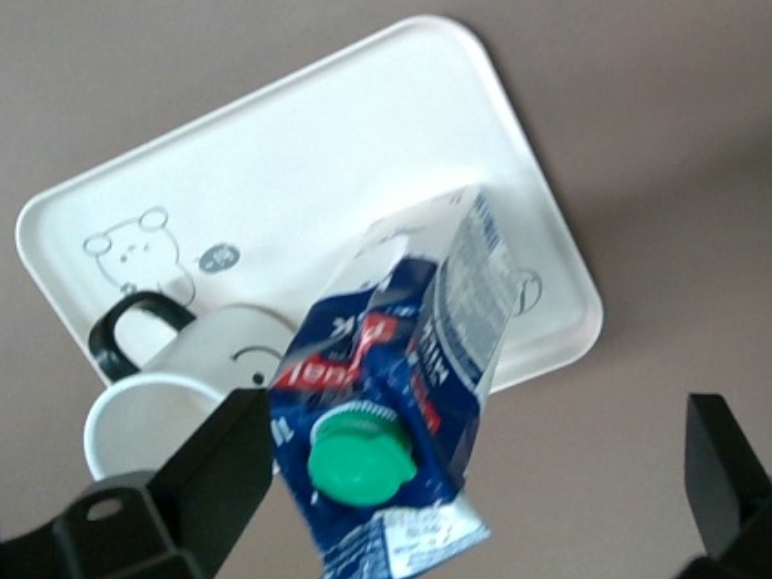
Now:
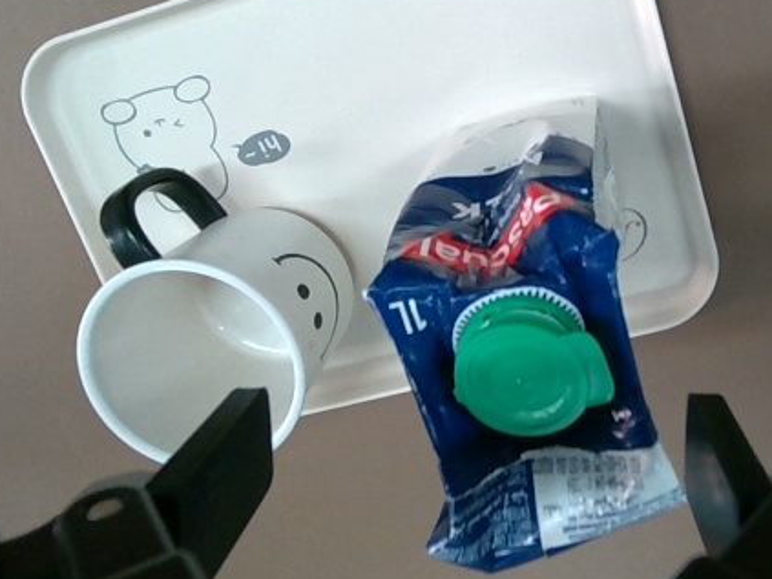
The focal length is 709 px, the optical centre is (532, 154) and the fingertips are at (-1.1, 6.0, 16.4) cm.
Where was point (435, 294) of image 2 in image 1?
[294, 414]
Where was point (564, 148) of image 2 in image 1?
[409, 270]
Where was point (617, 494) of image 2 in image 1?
[438, 536]
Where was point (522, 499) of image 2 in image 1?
[379, 546]
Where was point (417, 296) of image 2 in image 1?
[285, 415]
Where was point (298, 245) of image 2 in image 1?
[254, 338]
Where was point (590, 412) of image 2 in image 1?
[403, 486]
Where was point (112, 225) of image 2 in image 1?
[98, 348]
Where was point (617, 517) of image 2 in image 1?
[440, 553]
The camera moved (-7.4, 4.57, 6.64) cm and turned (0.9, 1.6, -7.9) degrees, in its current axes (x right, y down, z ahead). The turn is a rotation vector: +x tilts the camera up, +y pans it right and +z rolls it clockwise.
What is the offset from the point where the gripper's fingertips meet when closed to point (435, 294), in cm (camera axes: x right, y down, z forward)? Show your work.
Same point in image 1: (294, 414)
Lens distortion: small
Corrected for the turn = (294, 414) rotated by (-0.9, -1.6, 7.9) degrees = (235, 392)
Disparity in x = 235 − 435 = -200 px
Pixels from centre = 235 − 532 = -297 px
Depth = (focal length × move right − pixels from centre × move ahead) / disparity = (709 × (-7.4) − (-297) × 6.64) / (-200) = (-5246.6 − (-1972.08)) / (-200) = -3274.52 / (-200) = 16.4 cm
Right of the camera = (x − centre x) × depth / focal length = (435 − 532) × 16.4 / 709 = -2.2 cm
Down from the camera = (y − centre y) × depth / focal length = (294 − 154) × 16.4 / 709 = 3.2 cm
From the fingertips = (right, down, depth) − fingertips = (-2.2, 3.2, 16.4) − (-1.1, 6.0, 16.4) = (-1.1, -2.8, 0.0) cm
Would the fingertips close on that exact spot? no
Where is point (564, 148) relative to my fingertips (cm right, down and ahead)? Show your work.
Same point in image 1: (409, 270)
Lens distortion: small
Corrected for the turn = (409, 270) rotated by (-0.9, -1.6, 7.9) degrees = (373, 263)
Disparity in x = 373 − 564 = -191 px
Pixels from centre = 373 − 532 = -159 px
Depth = (focal length × move right − pixels from centre × move ahead) / disparity = (709 × (-7.4) − (-159) × 6.64) / (-191) = (-5246.6 − (-1055.76)) / (-191) = -4190.84 / (-191) = 21.9 cm
Right of the camera = (x − centre x) × depth / focal length = (564 − 532) × 21.9 / 709 = 1.0 cm
Down from the camera = (y − centre y) × depth / focal length = (148 − 154) × 21.9 / 709 = -0.2 cm
From the fingertips = (right, down, depth) − fingertips = (1.0, -0.2, 21.9) − (-1.1, 6.0, 16.4) = (2.1, -6.2, 5.5) cm
Would the fingertips close on that exact spot? no
